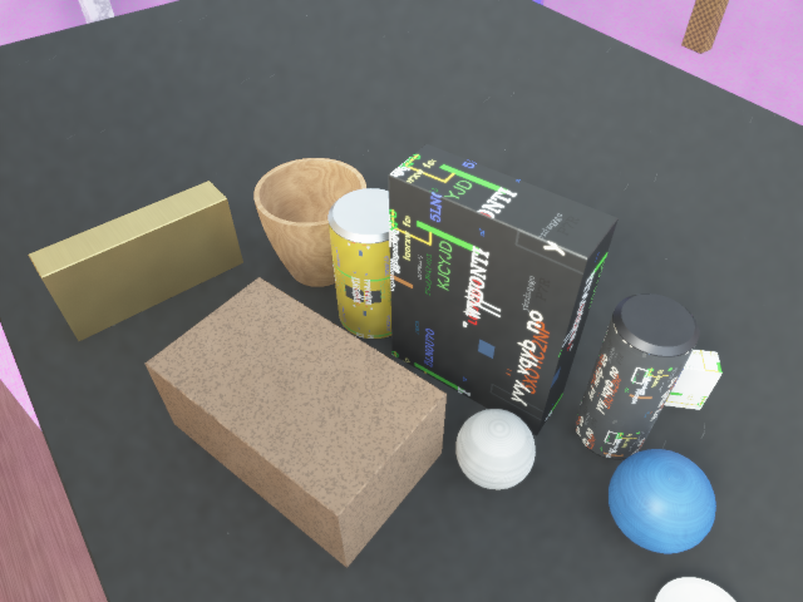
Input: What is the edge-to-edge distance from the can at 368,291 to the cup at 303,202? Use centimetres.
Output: 0.4
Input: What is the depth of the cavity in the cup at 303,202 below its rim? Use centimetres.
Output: 8.4
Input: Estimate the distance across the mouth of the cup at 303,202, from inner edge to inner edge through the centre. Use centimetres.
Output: 9.1
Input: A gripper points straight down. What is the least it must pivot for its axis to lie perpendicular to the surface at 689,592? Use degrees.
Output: 46
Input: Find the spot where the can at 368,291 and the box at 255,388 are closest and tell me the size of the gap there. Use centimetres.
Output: 4.6
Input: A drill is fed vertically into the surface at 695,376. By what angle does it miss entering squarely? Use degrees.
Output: 89
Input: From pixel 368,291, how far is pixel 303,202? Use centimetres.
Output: 15.4
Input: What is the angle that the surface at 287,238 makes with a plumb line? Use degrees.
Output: 6
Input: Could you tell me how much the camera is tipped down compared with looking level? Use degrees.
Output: 47
